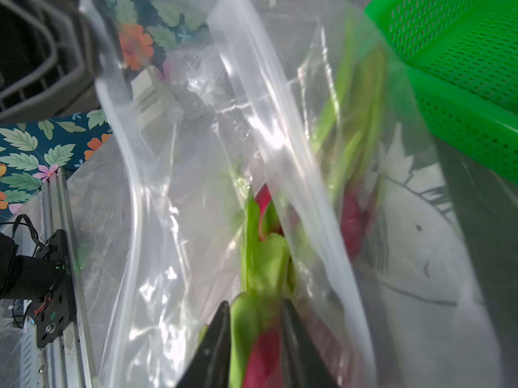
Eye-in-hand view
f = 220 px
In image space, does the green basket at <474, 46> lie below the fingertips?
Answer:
No.
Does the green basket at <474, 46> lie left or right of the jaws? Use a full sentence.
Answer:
From the hand's current position, the green basket at <474, 46> is to the right.
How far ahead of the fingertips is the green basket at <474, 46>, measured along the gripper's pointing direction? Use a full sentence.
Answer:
Along the gripper's pointing direction, the green basket at <474, 46> lies ahead of the fingertips by 25.5 cm.
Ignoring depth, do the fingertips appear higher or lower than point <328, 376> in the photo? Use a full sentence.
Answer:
In the photo, the fingertips appear higher than point <328, 376>.
